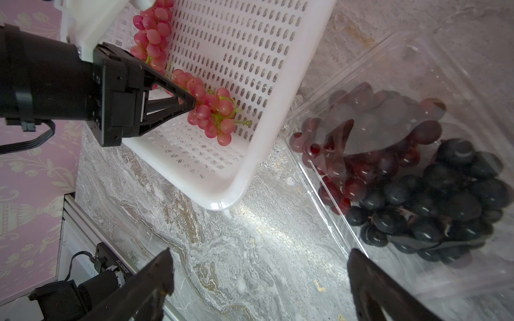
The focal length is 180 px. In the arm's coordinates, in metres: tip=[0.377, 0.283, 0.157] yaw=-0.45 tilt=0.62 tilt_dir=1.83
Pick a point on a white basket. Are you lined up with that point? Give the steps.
White basket: pixel (222, 194)
Going straight down, the gripper lands at: (306, 200)
Offset right in the image ≈ -0.050 m
Offset up in the image ≈ 0.021 m
Image right, in the arm's axes = (cos(yaw), sin(yaw)) = (cos(-0.45), sin(-0.45)) = (0.900, -0.435)
Image up, in the arm's axes = (-sin(yaw), cos(yaw)) = (0.435, 0.900)
Move = offset right × image right + offset up × image up = -0.050 × (0.900, -0.435) + 0.021 × (0.435, 0.900) = (-0.036, 0.041) m
New position = tip + move = (0.377, 0.283) + (-0.036, 0.041) = (0.341, 0.324) m
Length of the move = √((-0.036)² + 0.041²) = 0.055 m
Lined up (within 0.02 m)? 0.055 ≥ 0.02, so no
